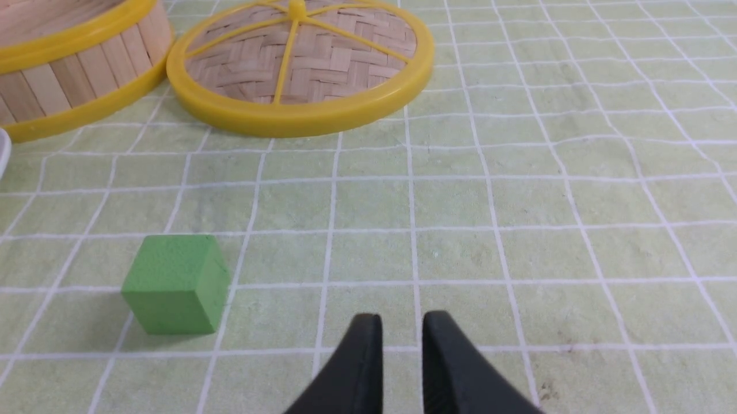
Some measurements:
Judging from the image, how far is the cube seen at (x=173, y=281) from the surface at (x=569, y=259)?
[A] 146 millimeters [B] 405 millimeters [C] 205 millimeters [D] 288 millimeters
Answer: C
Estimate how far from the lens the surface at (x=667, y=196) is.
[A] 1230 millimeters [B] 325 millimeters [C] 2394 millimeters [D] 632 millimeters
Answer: B
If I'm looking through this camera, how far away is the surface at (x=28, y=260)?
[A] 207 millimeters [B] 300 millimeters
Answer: B
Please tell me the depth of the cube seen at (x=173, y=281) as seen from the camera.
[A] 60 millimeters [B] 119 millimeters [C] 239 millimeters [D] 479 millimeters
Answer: C
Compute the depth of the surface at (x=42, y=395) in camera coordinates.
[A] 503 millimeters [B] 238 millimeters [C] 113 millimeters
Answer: B
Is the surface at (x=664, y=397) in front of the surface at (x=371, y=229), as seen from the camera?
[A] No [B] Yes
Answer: B
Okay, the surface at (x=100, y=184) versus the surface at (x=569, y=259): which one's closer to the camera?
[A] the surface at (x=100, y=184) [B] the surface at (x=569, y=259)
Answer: B
